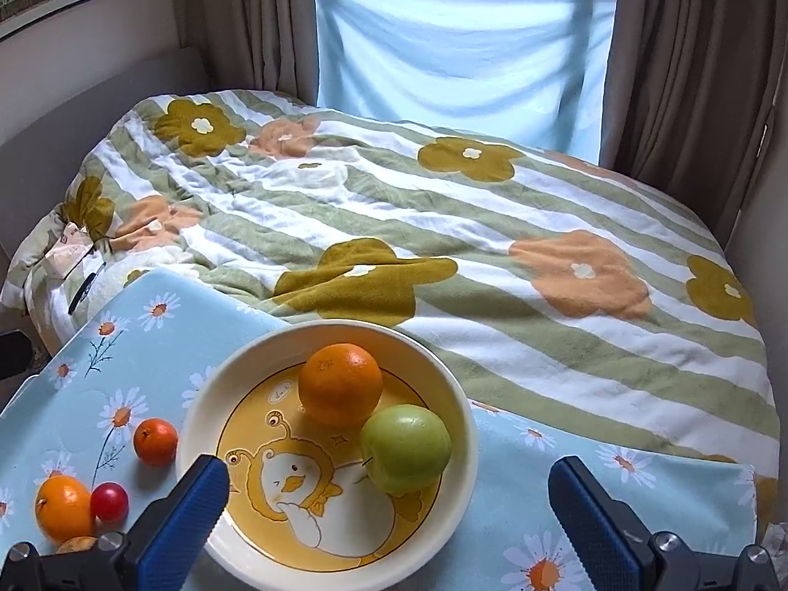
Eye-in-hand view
Measured from the camera, the orange is 24.0 cm away.
The width of the green apple is 5.3 cm.
From the viewpoint of this photo, the green apple is 21.2 cm away.
